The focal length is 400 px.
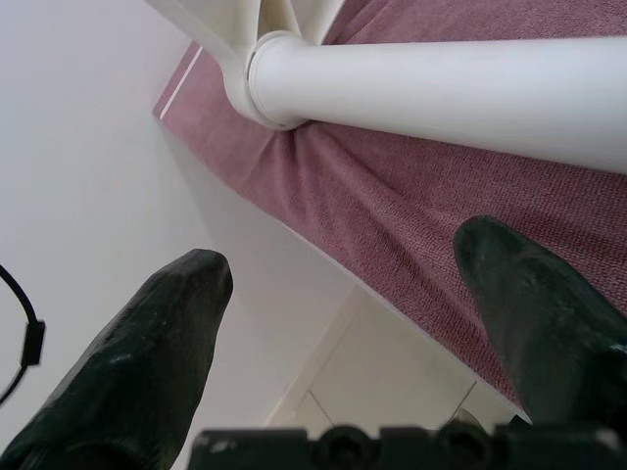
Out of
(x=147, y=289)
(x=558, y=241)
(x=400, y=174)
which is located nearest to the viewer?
(x=147, y=289)

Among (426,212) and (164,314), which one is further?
(426,212)

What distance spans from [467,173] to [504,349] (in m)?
0.071

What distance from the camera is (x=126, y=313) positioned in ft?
0.222

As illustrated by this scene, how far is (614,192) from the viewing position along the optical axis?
104mm

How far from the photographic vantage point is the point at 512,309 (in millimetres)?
76

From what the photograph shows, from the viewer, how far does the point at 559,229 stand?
0.348ft

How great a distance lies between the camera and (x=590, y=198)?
0.342 ft

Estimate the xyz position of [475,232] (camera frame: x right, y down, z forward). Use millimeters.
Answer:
(39, 1, 95)

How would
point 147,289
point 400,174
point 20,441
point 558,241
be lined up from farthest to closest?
1. point 400,174
2. point 558,241
3. point 147,289
4. point 20,441

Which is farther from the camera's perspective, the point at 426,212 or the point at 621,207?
the point at 426,212

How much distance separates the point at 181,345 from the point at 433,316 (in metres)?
0.090

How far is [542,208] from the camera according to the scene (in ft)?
0.362

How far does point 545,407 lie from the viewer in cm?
6.7

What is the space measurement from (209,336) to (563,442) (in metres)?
0.063

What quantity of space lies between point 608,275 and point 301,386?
0.915m

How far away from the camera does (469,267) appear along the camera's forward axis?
0.315ft

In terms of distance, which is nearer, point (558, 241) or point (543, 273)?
point (543, 273)

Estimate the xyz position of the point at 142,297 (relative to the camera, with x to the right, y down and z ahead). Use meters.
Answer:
(-0.031, 0.012, 0.072)

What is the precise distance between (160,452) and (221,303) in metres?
0.037

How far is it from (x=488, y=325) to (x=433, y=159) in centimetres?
7.8

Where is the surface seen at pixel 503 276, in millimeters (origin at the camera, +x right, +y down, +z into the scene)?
(38, 9, 80)

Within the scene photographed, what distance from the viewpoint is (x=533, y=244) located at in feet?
0.272
